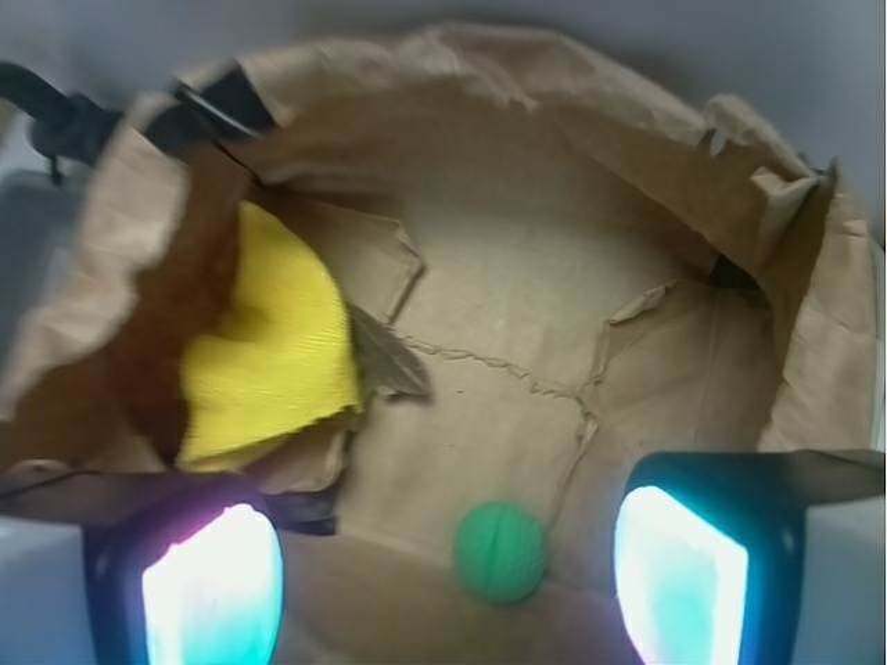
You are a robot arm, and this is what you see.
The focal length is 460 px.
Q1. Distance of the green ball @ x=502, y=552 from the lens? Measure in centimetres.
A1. ~18 centimetres.

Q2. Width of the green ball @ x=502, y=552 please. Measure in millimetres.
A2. ~38 millimetres.

